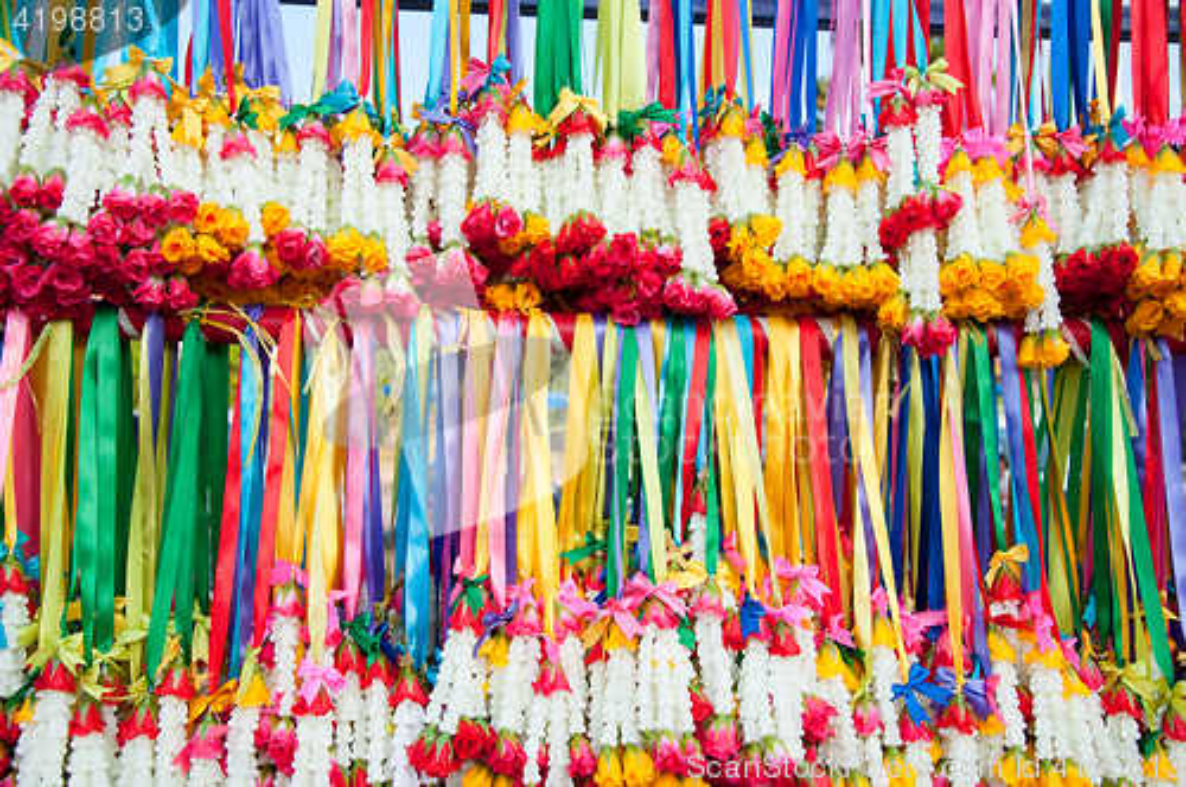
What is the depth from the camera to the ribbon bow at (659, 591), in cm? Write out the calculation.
Edge pixels: (624, 592), (683, 600)
Physical span parallel to the image plane ≈ 6.3 cm
Span in pixels = √((683 - 624)² + (600 - 592)²) = 60 px
Focal length ≈ 740 px
Depth = focal length · physical span / span in pixels = 740 · 6.3 / 60 = 77.7 cm
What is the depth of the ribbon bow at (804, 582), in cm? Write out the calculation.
Edge pixels: (776, 556), (830, 593)
Physical span parallel to the image plane ≈ 7.3 cm
Span in pixels = √((830 - 776)² + (593 - 556)²) = 65 px
Depth = focal length · physical span / span in pixels = 740 · 7.3 / 65 = 83.1 cm
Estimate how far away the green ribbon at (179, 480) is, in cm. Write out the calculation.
Edge pixels: (192, 321), (152, 682)
Physical span parallel to the image plane ≈ 39.0 cm
Span in pixels = √((192 - 152)² + (682 - 321)²) = 363 px
Depth = focal length · physical span / span in pixels = 740 · 39.0 / 363 = 79.5 cm
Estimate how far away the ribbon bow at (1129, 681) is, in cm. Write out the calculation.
Edge pixels: (1104, 686), (1158, 686)
Physical span parallel to the image plane ≈ 6.2 cm
Span in pixels = 1158 - 1104 = 54 px
Depth = focal length · physical span / span in pixels = 740 · 6.2 / 54 = 85.0 cm
